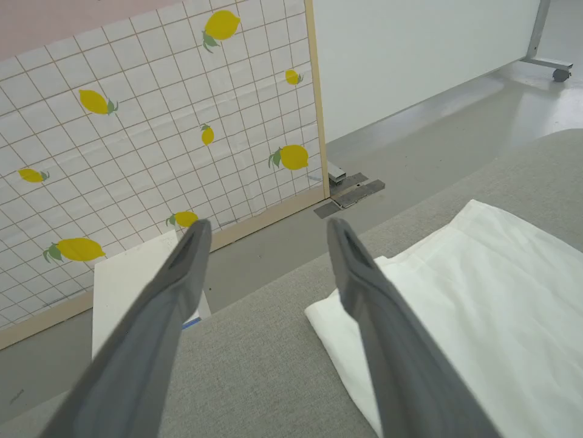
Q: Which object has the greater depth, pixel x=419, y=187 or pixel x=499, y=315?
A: Pixel x=419, y=187.
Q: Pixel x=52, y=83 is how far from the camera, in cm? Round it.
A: 47 cm.
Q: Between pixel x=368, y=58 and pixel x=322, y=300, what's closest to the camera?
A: Pixel x=322, y=300.
